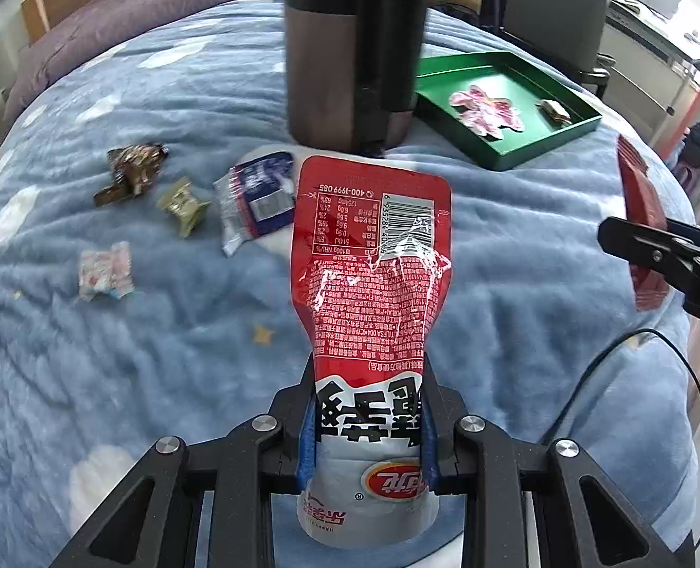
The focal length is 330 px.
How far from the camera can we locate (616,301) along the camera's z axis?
223 mm

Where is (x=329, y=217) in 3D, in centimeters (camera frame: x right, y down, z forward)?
(-0.8, -2.5, 11.9)

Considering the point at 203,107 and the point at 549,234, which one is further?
the point at 203,107

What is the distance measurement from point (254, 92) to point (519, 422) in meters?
0.468

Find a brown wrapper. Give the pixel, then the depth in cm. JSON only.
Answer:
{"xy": [131, 170], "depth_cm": 25.5}

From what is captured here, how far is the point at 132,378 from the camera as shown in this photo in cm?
19.9

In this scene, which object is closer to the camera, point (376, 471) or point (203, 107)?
point (376, 471)

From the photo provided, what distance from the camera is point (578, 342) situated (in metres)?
0.216

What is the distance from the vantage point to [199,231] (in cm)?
25.4

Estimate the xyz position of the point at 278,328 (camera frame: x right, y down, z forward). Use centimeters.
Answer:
(-5.0, 3.1, 22.2)

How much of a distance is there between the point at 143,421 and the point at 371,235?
0.211 m

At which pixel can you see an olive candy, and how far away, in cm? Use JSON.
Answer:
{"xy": [181, 203], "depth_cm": 25.1}

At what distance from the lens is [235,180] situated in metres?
0.250

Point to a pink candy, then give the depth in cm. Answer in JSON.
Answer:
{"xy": [105, 271], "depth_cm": 22.4}

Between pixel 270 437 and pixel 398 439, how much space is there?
37mm

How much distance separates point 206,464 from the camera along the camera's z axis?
6.7cm

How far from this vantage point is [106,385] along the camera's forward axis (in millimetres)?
195

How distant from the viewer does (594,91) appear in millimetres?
1014

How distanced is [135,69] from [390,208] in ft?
2.404

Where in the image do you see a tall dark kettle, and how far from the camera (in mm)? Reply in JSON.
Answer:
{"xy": [352, 38], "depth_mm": 202}
